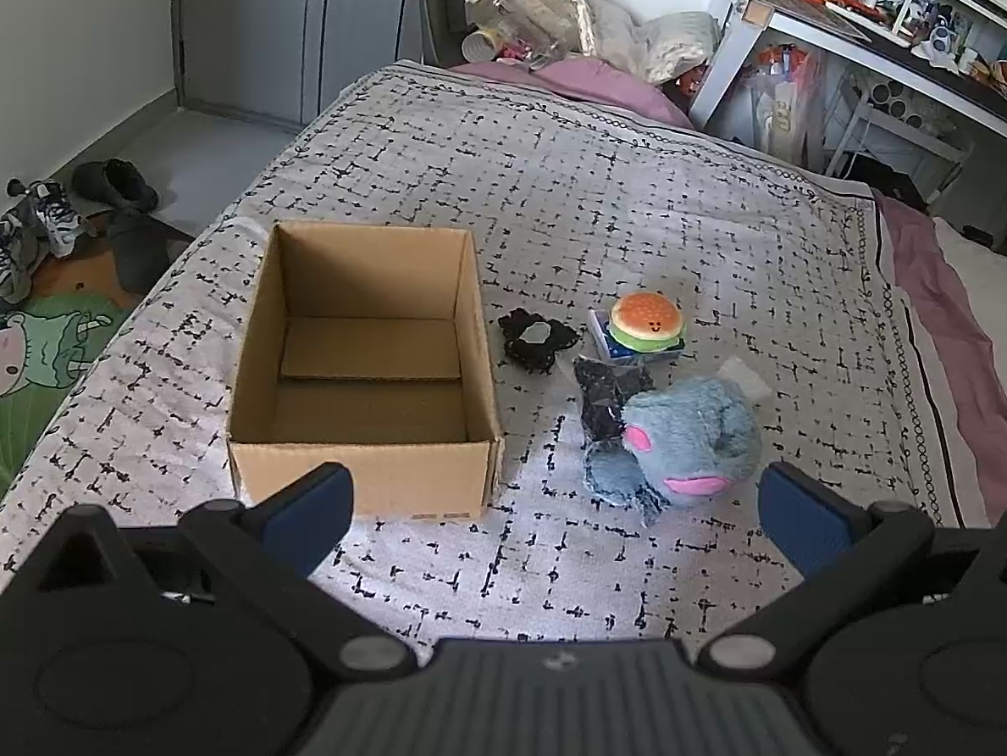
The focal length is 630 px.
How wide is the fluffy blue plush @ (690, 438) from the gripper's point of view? 124 millimetres, roughly.
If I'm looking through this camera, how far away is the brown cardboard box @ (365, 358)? Close to 478 millimetres.
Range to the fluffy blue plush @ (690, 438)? Roughly 392 millimetres from the viewpoint.
